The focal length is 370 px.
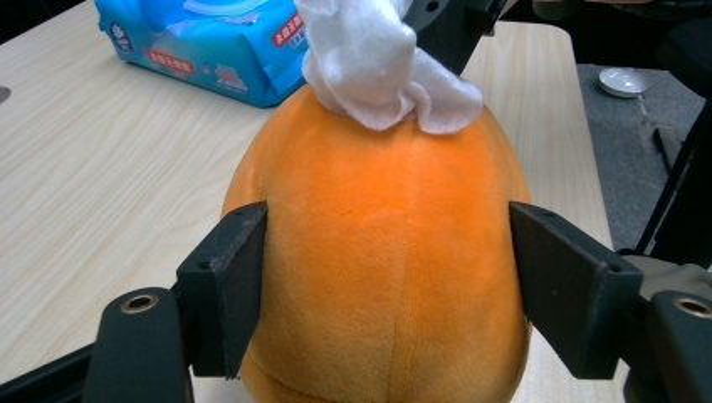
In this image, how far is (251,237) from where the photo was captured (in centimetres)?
7.6

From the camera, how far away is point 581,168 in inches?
9.59

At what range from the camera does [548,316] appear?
2.96 inches

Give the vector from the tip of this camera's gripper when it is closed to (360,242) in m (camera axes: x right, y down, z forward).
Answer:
(-0.009, 0.001, -0.040)

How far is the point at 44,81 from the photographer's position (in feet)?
1.145

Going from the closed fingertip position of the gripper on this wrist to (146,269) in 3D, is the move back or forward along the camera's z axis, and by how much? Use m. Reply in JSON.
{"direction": "forward", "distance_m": 0.092}

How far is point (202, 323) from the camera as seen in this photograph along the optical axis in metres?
0.065

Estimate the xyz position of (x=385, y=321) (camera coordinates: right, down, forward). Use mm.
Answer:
(6, 23, 70)

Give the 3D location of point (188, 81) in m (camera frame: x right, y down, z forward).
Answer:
(-0.149, -0.107, 0.323)

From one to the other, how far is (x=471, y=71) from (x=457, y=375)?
30.9 centimetres

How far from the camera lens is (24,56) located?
0.384 m

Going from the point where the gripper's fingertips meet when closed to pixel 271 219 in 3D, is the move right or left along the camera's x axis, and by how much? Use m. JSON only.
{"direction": "left", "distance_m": 0.029}

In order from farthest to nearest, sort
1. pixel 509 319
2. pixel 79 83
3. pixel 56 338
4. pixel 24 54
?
pixel 24 54 > pixel 79 83 > pixel 56 338 > pixel 509 319

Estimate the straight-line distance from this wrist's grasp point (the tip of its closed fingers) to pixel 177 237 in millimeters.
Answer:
160

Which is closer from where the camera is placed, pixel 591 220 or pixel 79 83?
pixel 591 220

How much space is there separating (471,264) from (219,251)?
0.164 feet

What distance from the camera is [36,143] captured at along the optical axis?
286 millimetres

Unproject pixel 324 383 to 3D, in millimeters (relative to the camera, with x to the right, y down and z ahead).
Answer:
(-6, 35, 71)

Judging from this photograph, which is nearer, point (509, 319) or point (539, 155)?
point (509, 319)

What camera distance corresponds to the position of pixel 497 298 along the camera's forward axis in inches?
2.96

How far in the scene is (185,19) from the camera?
0.939 ft

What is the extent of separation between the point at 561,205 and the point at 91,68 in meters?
0.436

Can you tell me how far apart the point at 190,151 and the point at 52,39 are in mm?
298

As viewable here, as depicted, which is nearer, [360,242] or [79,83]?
[360,242]

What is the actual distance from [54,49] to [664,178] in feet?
4.660

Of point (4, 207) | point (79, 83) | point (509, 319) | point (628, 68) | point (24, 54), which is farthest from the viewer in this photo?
point (628, 68)

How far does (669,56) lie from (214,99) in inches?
14.60
